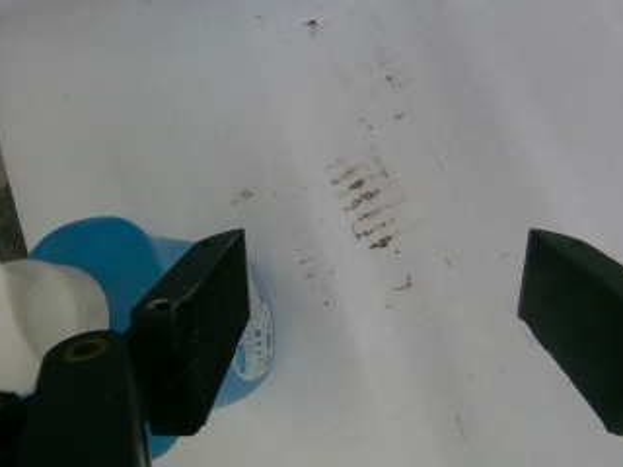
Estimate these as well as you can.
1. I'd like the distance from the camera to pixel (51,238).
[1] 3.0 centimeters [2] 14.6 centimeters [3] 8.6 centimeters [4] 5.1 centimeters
2
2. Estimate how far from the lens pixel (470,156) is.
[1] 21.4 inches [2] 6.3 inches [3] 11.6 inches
3
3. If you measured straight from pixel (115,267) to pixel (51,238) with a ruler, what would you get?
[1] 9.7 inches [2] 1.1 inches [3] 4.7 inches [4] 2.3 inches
2
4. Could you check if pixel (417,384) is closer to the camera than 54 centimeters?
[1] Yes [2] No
1
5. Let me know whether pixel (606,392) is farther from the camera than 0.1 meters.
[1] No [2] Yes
1
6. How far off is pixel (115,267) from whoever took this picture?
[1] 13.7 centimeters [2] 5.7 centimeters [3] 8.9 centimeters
1
